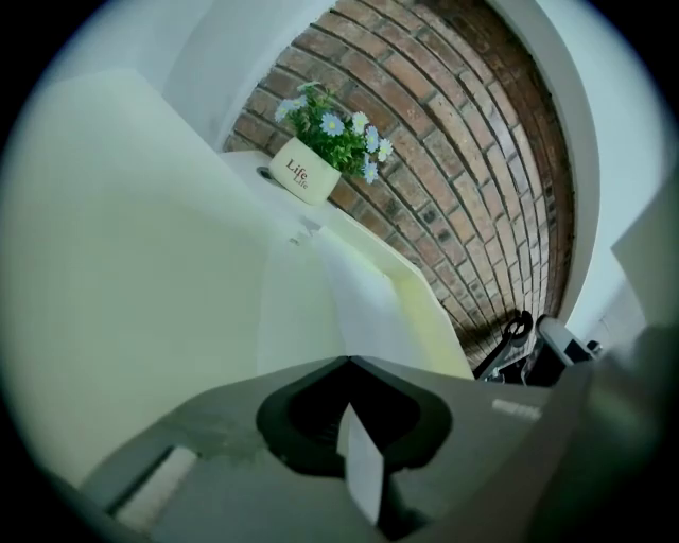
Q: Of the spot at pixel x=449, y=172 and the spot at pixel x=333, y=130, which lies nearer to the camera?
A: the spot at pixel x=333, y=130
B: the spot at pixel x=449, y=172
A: A
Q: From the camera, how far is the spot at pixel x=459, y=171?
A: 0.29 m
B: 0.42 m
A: A
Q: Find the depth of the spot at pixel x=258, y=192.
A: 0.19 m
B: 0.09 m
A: A
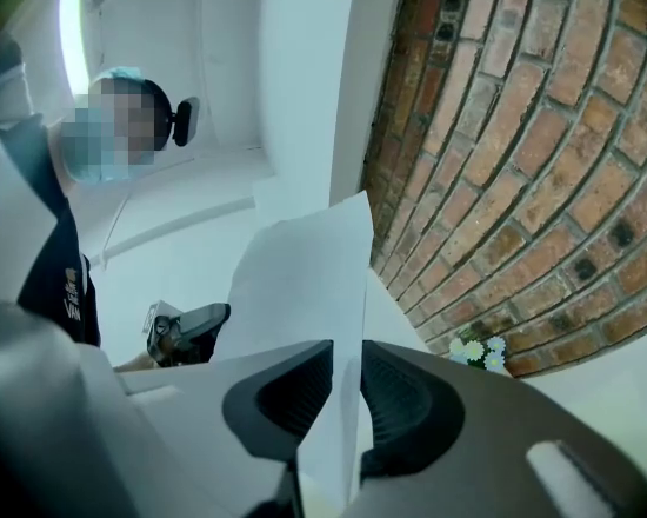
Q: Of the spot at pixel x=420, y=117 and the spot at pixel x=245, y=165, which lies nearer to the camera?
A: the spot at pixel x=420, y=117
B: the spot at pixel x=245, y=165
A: A
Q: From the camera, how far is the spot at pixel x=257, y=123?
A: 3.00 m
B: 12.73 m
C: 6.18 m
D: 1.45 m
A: D
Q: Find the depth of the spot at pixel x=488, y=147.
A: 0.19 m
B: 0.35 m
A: A
